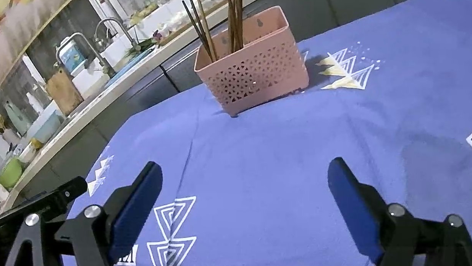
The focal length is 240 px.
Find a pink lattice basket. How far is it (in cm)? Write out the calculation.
Pixel: (267, 69)
Edges: (203, 82), (296, 44)
Size in pixels = √((296 - 203)² + (82 - 44)²) = 100 px
Physical size ≈ 15.7 cm
Depth = focal length × physical size / size in pixels = 240 × 15.7 / 100 = 37.7 cm
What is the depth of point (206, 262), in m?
0.219
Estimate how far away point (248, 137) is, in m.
0.349
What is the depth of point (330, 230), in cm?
18.7
